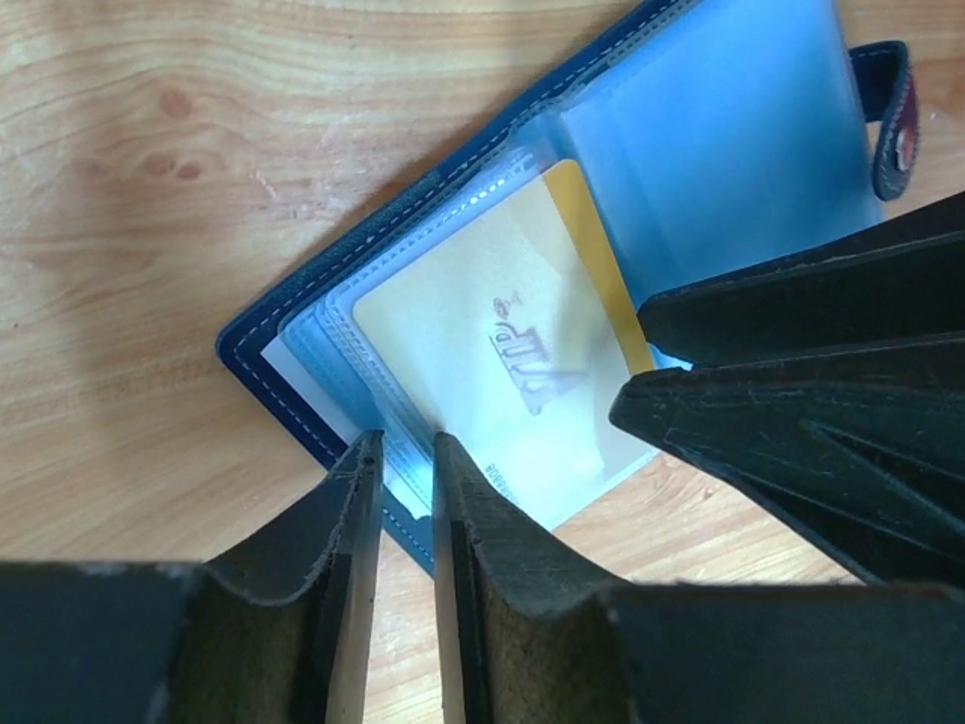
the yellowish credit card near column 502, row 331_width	5.3 centimetres
